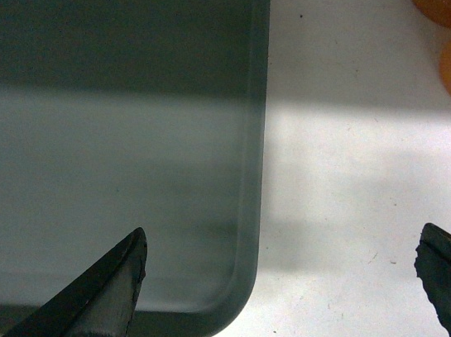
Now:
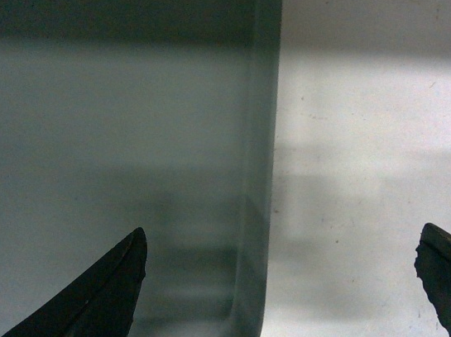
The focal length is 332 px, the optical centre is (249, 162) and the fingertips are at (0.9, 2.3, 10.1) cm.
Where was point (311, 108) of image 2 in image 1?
[291, 132]
